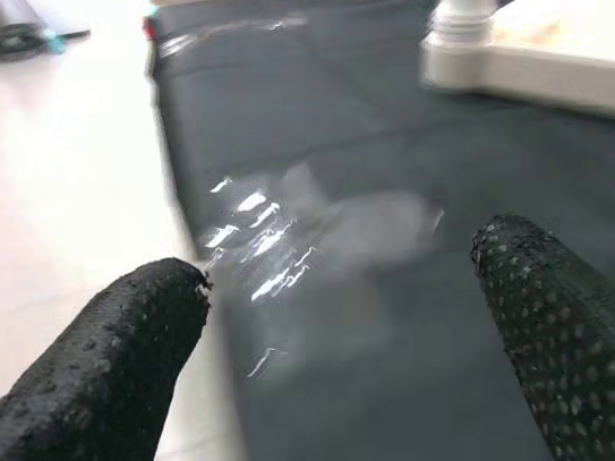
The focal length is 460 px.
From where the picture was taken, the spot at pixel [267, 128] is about 33.5 cm away.
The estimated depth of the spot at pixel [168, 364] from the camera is 8.0 cm.
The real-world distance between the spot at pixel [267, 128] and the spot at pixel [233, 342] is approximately 18.6 cm.
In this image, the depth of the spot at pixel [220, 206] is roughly 26.4 cm.
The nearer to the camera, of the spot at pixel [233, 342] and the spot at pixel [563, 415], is the spot at pixel [563, 415].
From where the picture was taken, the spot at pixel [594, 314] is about 6.4 cm away.
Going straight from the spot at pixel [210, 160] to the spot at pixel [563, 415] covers 26.7 cm.
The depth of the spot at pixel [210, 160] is 30.4 cm.
